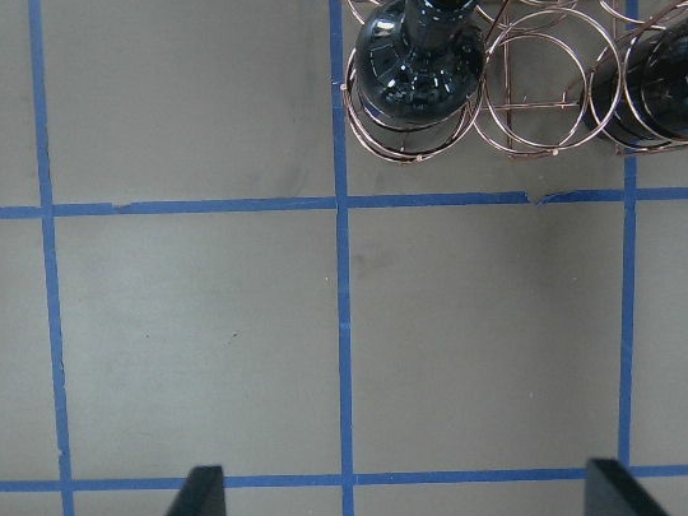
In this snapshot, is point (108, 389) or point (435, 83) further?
point (108, 389)

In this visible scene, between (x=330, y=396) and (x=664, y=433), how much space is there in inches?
11.34

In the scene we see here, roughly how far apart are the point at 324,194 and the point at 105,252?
7.47 inches

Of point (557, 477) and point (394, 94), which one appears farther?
point (557, 477)

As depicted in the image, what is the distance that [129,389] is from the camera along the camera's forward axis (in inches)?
20.09

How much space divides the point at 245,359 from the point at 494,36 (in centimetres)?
33.6

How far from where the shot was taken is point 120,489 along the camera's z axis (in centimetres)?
52.1

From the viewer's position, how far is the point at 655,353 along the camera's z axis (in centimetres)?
49.0

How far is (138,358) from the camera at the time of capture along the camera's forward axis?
507 mm

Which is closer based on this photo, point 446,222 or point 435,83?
point 435,83

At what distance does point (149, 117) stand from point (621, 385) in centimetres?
45.3

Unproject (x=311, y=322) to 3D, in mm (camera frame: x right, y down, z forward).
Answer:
(-27, 55, 498)

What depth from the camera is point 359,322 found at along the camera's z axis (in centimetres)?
49.6

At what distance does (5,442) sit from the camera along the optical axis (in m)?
0.520

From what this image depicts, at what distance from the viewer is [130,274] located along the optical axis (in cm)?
49.9

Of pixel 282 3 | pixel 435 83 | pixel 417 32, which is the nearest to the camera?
pixel 417 32

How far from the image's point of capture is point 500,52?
1.535 ft

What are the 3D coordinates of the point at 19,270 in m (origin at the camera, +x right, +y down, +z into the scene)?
(-0.272, 0.011, 0.502)

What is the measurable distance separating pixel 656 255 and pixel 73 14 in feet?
1.691

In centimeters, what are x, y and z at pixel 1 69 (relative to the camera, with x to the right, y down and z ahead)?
(-27.8, -15.4, 48.4)

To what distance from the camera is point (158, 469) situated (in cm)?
51.7

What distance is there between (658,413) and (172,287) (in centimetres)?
42.6

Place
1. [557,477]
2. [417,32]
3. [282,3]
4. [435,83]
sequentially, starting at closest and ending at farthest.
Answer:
[417,32], [435,83], [282,3], [557,477]
